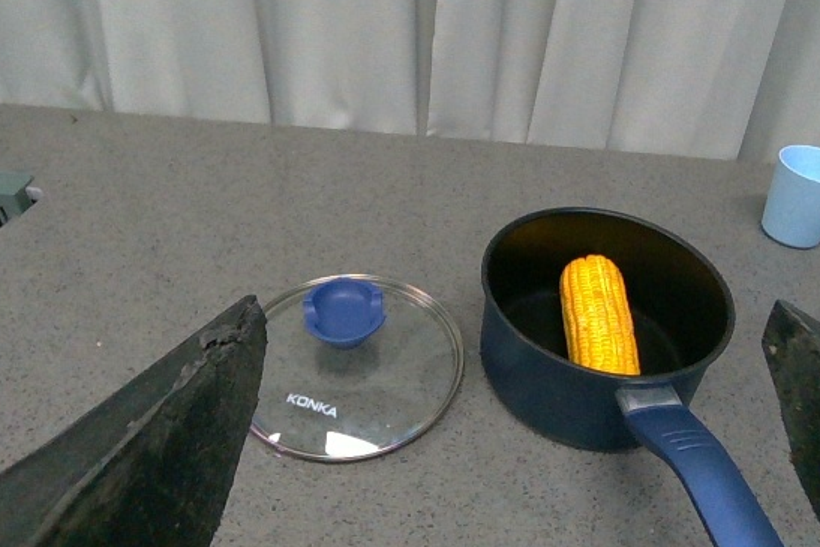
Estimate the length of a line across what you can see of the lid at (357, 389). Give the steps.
Physical span ≈ 12.4 cm
Opposite edges: (350, 461), (370, 276)
Span in the image = √((370 − 350)² + (461 − 276)²) = 186 px
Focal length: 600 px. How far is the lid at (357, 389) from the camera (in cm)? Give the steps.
Depth = focal length × physical span / span in the image = 600 × 12.4 / 186 = 40.0 cm
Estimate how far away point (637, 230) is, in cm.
45.5
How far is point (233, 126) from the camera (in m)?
0.739
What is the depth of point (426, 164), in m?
0.690
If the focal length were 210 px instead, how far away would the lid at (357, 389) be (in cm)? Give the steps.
Depth = focal length × physical span / span in the image = 210 × 12.4 / 186 = 14.0 cm
